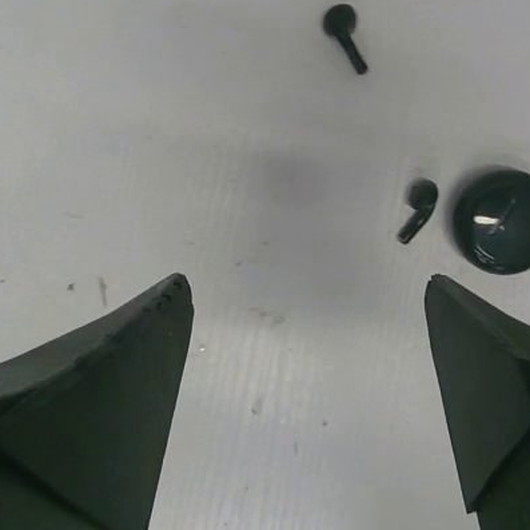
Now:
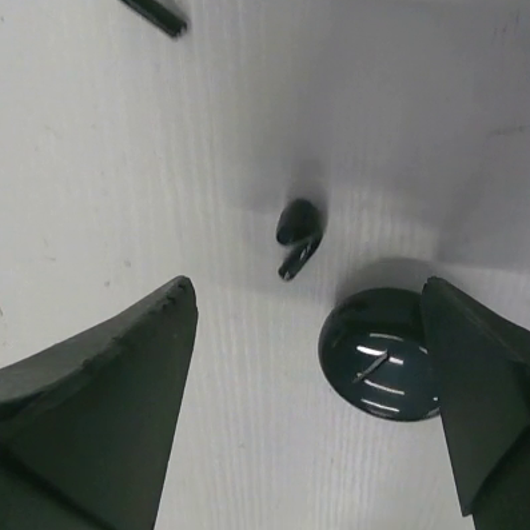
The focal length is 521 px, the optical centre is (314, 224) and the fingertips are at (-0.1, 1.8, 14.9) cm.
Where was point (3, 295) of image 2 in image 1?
[116, 286]
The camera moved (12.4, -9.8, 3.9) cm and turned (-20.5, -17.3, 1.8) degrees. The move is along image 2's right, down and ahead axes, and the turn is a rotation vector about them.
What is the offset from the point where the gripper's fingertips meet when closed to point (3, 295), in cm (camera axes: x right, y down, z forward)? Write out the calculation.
In image 1: (116, 286)
Lens distortion: small
Corrected for the turn = (116, 286) rotated by (20.5, 17.3, -1.8) degrees = (280, 101)
Parallax in x = 280 - 3 = 277 px
Pixels from centre = 280 - 314 = -34 px
Depth = (focal length * move right - pixels from centre * move ahead) / parallax = (521 * 12.4 - (-34) * 3.9) / 277 = (6460.4 - (-132.6)) / 277 = 6593 / 277 = 23.8 cm
Right of the camera: about -14.4 cm
Down from the camera: about 3.3 cm
Offset = (right, down, depth) - fingertips = (-14.4, 3.3, 23.8) - (-0.1, 1.8, 14.9) = (-14.3, 1.5, 8.9) cm
Would the fingertips close on that exact spot? no
